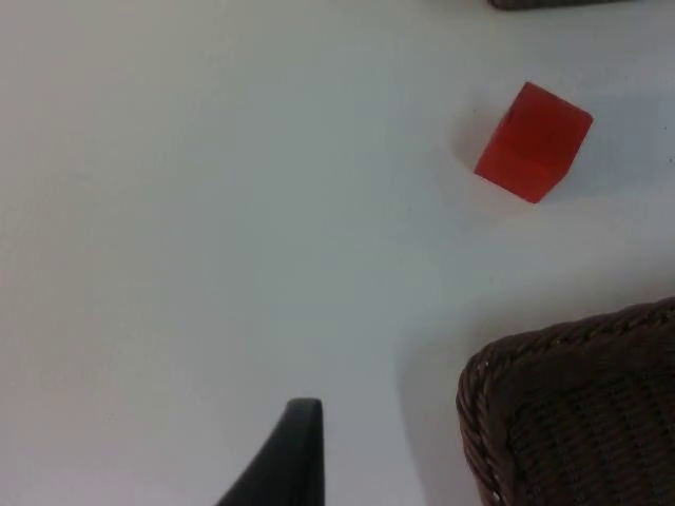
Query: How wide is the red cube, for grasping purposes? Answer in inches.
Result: 2.0 in
